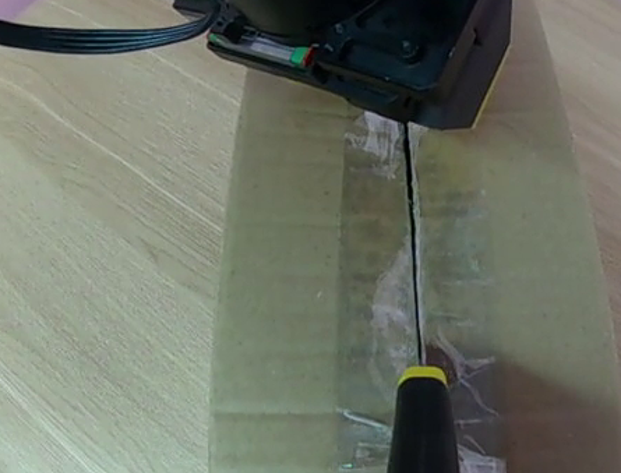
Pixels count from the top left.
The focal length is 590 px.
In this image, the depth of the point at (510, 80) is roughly 22.4 cm.
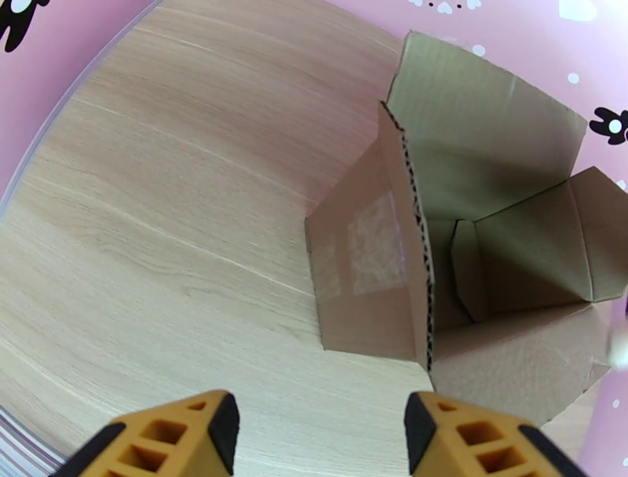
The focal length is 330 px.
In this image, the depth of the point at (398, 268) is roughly 17.2 cm.
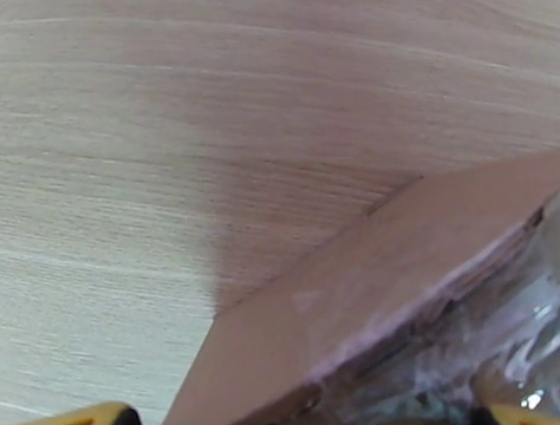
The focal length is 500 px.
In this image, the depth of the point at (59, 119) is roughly 24.4 cm.
